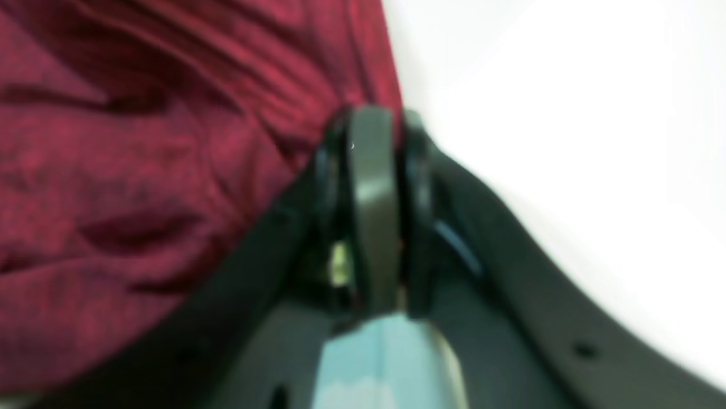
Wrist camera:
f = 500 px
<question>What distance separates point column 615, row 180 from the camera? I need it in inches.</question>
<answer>4.4</answer>
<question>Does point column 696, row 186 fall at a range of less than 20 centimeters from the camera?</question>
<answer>Yes</answer>
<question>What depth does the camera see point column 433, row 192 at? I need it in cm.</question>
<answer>9.0</answer>
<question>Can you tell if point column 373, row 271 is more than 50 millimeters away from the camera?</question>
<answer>Yes</answer>
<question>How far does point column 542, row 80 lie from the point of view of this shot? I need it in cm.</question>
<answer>12.0</answer>
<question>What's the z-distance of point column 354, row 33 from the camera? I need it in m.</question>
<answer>0.118</answer>
